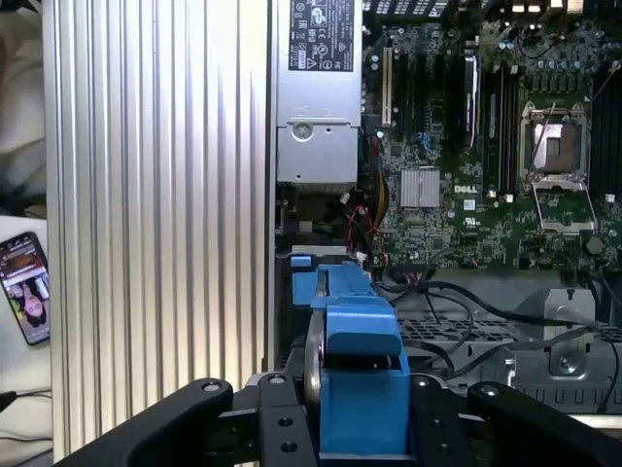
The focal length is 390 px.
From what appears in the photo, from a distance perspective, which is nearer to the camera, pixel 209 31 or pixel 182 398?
pixel 182 398

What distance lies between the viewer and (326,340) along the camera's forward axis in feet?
0.344

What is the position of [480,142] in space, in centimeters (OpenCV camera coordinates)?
(19.6, -11.1, 44.1)

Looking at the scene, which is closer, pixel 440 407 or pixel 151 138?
pixel 440 407

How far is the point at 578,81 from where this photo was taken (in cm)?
44.0

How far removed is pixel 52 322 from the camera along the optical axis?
47.5 cm

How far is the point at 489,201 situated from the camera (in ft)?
1.464

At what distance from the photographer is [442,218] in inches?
17.59

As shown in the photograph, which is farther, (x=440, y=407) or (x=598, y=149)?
(x=598, y=149)

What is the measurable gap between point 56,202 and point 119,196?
0.257ft

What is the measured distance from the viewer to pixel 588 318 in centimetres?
36.5

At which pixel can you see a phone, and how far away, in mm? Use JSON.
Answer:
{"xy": [27, 286], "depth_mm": 561}

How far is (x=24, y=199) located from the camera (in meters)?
0.574

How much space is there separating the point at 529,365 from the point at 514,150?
0.760 ft

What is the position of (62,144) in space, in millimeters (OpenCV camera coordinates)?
(-302, -115, 465)

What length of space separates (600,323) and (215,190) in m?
0.481

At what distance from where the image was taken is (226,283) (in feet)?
1.548

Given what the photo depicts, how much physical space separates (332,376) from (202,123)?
16.83 inches
